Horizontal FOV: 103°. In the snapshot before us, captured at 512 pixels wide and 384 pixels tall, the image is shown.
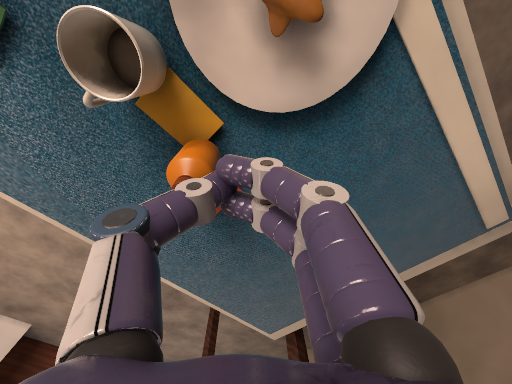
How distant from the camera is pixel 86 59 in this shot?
0.286m

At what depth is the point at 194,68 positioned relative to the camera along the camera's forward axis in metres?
0.343

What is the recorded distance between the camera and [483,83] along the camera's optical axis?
371mm

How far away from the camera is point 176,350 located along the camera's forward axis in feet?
8.371

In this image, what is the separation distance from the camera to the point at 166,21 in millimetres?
310

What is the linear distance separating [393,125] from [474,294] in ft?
8.319

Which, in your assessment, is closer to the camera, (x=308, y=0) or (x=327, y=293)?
(x=327, y=293)

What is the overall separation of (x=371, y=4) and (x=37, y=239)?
7.615 feet

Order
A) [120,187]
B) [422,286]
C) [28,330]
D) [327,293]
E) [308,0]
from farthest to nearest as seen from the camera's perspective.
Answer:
[28,330]
[422,286]
[120,187]
[308,0]
[327,293]

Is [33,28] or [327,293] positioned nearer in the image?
[327,293]

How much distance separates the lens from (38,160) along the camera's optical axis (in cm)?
42.0

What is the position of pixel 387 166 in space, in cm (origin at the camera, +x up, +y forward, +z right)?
(5.5, 44.2, 28.4)

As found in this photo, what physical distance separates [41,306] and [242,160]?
3066 millimetres

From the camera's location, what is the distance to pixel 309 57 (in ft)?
1.032

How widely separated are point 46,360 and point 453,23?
3980mm

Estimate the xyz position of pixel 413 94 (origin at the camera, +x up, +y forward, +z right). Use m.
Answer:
(0.176, 0.370, 0.285)

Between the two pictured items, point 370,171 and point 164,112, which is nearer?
point 164,112

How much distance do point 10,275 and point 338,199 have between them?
2.837 meters

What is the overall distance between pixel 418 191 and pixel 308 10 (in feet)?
1.460

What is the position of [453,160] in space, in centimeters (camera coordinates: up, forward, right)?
(6.7, 43.8, 42.3)

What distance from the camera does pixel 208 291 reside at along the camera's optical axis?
65.9cm

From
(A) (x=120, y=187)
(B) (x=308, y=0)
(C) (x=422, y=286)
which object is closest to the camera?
(B) (x=308, y=0)

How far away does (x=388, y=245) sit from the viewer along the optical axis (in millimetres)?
567
